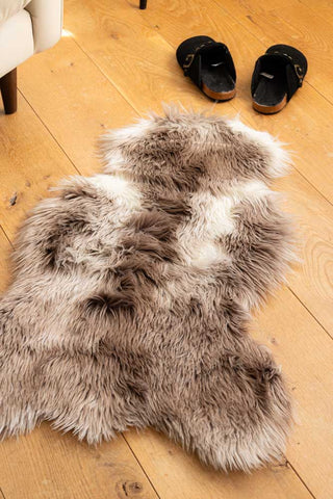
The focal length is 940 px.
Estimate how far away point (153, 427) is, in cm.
202.4
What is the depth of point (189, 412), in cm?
201.9
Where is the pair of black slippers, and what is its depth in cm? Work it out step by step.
Location: (223, 72)
Edge pixels: (177, 59), (302, 82)
Size in the image = sqrt((302 - 177)^2 + (82 - 59)^2) = 127 px
Real size: about 35.6 cm
Depth = focal length * real size / size in the image = 940 * 35.6 / 127 = 263.5 cm
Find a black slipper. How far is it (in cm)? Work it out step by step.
Location: (277, 78)
Edge pixels: (259, 111), (292, 47)
Size in the image = sqrt((292 - 259)^2 + (111 - 47)^2) = 72 px
Real size: about 20.2 cm
Depth = focal length * real size / size in the image = 940 * 20.2 / 72 = 263.7 cm
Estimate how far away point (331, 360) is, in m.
2.131
